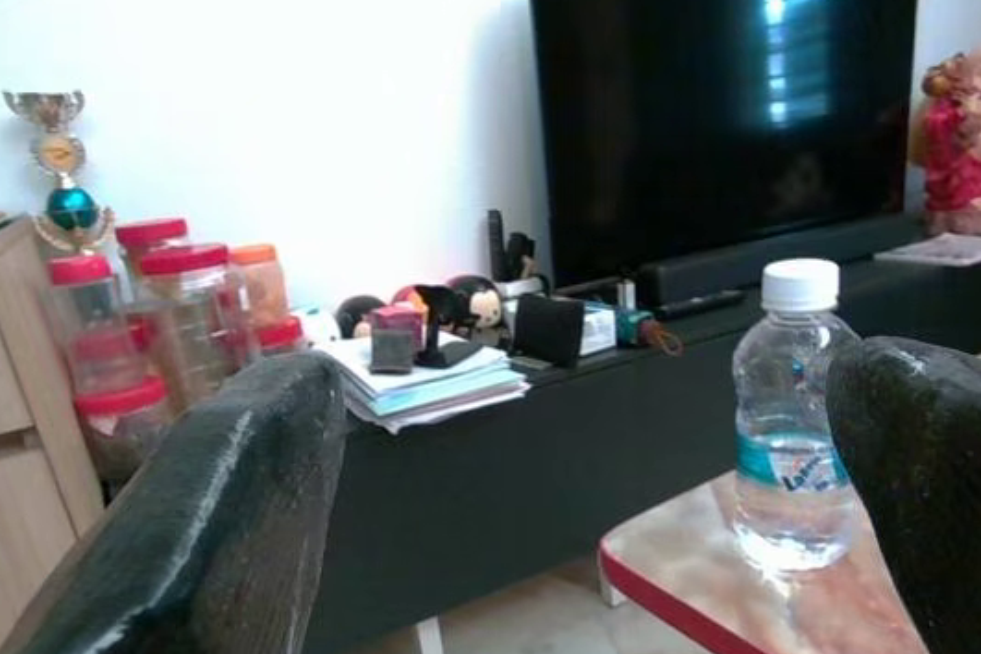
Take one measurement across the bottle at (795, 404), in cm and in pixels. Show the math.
True size ≈ 13.2 cm
Edges: (795, 259), (795, 569)
Size in pixels = 569 - 259 = 310 px
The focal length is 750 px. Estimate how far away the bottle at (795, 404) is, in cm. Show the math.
Distance from the camera = focal length × true size / size in pixels = 750 × 13.2 / 310 = 31.9 cm
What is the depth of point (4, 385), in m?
0.66
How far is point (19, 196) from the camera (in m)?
1.07
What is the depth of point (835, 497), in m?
0.32
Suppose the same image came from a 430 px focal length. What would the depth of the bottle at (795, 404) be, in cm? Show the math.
Distance from the camera = focal length × true size / size in pixels = 430 × 13.2 / 310 = 18.3 cm
